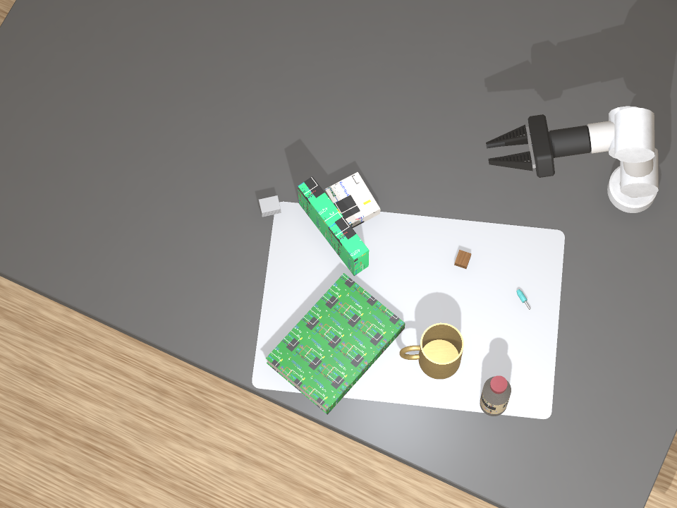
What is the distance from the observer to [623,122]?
3.148 metres

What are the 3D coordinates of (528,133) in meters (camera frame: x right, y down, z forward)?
(0.350, -0.221, 3.296)

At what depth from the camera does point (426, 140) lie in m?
3.451

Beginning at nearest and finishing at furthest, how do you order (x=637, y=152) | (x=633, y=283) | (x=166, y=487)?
(x=637, y=152) < (x=633, y=283) < (x=166, y=487)

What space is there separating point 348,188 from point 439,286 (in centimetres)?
25.5

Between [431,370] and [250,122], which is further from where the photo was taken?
[250,122]

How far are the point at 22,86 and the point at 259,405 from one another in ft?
3.127

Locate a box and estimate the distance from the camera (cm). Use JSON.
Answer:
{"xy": [333, 226], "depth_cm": 329.3}

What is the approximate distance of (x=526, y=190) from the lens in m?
3.415

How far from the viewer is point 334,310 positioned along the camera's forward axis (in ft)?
10.828

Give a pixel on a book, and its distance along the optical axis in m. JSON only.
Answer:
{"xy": [335, 343], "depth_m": 3.279}

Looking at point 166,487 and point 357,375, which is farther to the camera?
point 166,487

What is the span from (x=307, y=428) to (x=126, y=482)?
418mm

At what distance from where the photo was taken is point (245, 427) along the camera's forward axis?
400.0cm

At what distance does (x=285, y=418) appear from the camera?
4006 millimetres

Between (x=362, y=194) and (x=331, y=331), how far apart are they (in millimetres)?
278

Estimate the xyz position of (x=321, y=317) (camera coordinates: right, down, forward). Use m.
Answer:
(-0.031, 0.116, 3.296)

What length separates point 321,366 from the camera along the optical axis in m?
3.264

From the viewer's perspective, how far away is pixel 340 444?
3.985 metres
